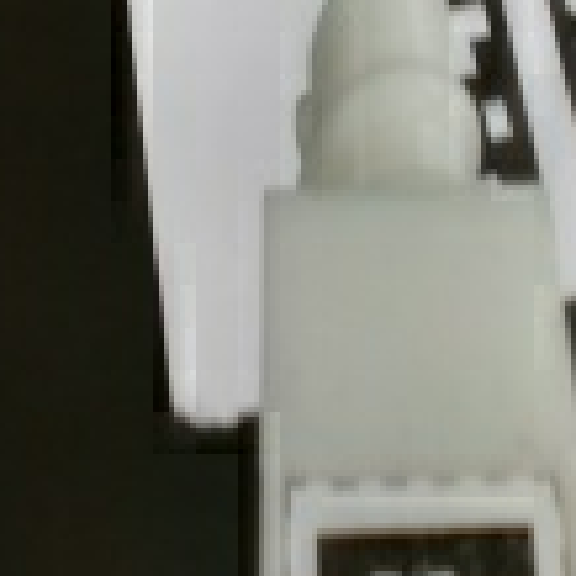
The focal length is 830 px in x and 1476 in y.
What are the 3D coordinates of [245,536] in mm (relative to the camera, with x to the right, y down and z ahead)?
(-9, 30, 185)

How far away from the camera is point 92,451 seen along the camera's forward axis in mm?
186

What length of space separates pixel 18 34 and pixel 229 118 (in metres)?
0.051

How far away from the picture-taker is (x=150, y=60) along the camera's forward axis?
8.19 inches

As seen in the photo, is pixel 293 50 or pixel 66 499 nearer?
pixel 66 499

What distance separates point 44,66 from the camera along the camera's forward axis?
0.205 m

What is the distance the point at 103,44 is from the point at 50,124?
17 mm

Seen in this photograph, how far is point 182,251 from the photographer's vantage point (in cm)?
19.8

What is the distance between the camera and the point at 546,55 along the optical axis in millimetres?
221

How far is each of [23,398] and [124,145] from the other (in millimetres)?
40

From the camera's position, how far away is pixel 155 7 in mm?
212

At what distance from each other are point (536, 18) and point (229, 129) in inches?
3.40

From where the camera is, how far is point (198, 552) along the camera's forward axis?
0.184 metres

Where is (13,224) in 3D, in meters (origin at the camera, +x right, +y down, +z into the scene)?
(-0.061, -0.008, 0.195)

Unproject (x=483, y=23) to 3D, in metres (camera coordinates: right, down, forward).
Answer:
(0.053, -0.040, 0.221)

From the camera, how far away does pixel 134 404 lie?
7.46 inches

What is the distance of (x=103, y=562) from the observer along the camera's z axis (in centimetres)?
18.2

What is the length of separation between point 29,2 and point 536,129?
12.9 cm

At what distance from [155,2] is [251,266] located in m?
0.046
